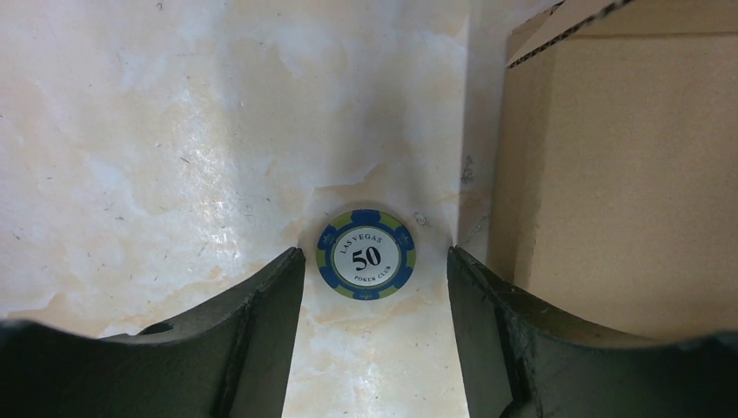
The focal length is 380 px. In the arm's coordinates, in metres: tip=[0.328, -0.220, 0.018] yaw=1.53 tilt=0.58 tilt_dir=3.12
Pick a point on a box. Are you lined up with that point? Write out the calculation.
Box: pixel (613, 232)
Where the gripper would land: (375, 254)
Offset right in the picture ≈ 0.097 m
Offset up in the picture ≈ 0.010 m
Picture right, in the arm's axes = (cos(yaw), sin(yaw)) = (cos(1.53), sin(1.53)) = (0.041, 0.999)
Picture up, in the arm's axes = (-sin(yaw), cos(yaw)) = (-0.999, 0.041)
Move = offset right × picture right + offset up × picture up = 0.097 × (0.041, 0.999) + 0.010 × (-0.999, 0.041) = (-0.006, 0.097) m
Target = tip + move = (0.328, -0.220) + (-0.006, 0.097) = (0.322, -0.123) m
Distance to move = √((-0.006)² + 0.097²) = 0.097 m
Lined up (within 0.02 m)? 0.097 ≥ 0.02, so no
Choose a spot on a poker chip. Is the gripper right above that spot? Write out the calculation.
Poker chip: pixel (365, 256)
Where the gripper would land: (375, 254)
Offset right in the picture ≈ -0.004 m
Offset up in the picture ≈ -0.001 m
Picture right, in the arm's axes = (cos(yaw), sin(yaw)) = (cos(1.53), sin(1.53)) = (0.041, 0.999)
Picture up, in the arm's axes = (-sin(yaw), cos(yaw)) = (-0.999, 0.041)
Move = offset right × picture right + offset up × picture up = -0.004 × (0.041, 0.999) + (-0.001) × (-0.999, 0.041) = (0.001, -0.004) m
Target = tip + move = (0.328, -0.220) + (0.001, -0.004) = (0.329, -0.224) m
Distance to move = √(0.001² + (-0.004)²) = 0.004 m
Lined up (within 0.02 m)? 0.004 < 0.02, so yes
